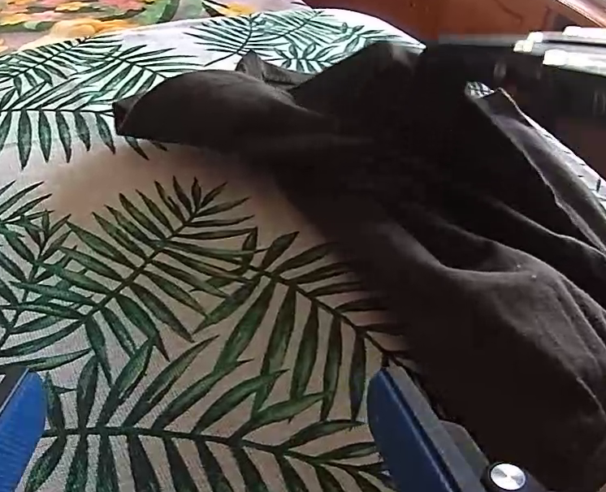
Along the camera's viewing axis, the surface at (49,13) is 94.8 cm out.
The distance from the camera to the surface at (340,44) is 38.7 cm.
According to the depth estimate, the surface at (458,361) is 16.6 cm from the camera.
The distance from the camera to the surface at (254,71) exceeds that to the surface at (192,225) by 8.7 cm.
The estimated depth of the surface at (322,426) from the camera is 15.7 cm.
